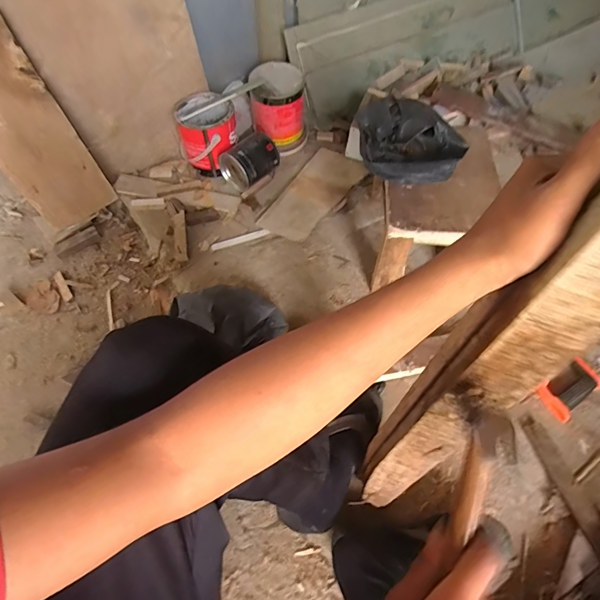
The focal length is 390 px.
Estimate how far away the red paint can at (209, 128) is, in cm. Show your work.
Edges: (205, 91), (205, 175)
True size ≈ 22.5 cm
Apparent size = 175 − 91 = 84 px
Depth = focal length × true size ÷ apparent size = 390 × 22.5 ÷ 84 = 104.5 cm
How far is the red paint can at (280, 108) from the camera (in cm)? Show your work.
Edges: (278, 61), (282, 156)
True size ≈ 27.1 cm
Apparent size = √((282 − 278)² + (156 − 61)²) = 95 px
Depth = focal length × true size ÷ apparent size = 390 × 27.1 ÷ 95 = 111.3 cm
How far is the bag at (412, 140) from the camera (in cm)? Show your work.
Edges: (359, 146), (469, 146)
True size ≈ 21.7 cm
Apparent size = 469 − 359 = 110 px
Depth = focal length × true size ÷ apparent size = 390 × 21.7 ÷ 110 = 76.9 cm
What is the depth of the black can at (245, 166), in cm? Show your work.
Edges: (224, 178), (274, 144)
True size ≈ 16.4 cm
Apparent size = √((274 − 224)² + (178 − 144)²) = 60 px
Depth = focal length × true size ÷ apparent size = 390 × 16.4 ÷ 60 = 106.6 cm
